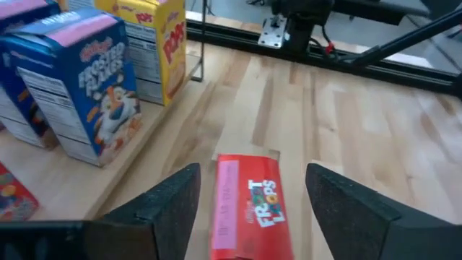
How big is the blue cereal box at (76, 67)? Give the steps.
Real size ~ 12.8 cm
Edge pixels: (57, 15), (111, 160)
Size in the image = sqrt((111 - 57)**2 + (160 - 15)**2) = 155 px
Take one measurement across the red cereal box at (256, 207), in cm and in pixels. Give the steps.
Real size ~ 3.9 cm
Edge pixels: (215, 207), (284, 207)
Size in the image = 284 - 215 = 69 px
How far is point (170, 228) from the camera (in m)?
0.07
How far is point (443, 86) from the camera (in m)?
0.49
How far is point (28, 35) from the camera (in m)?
0.15
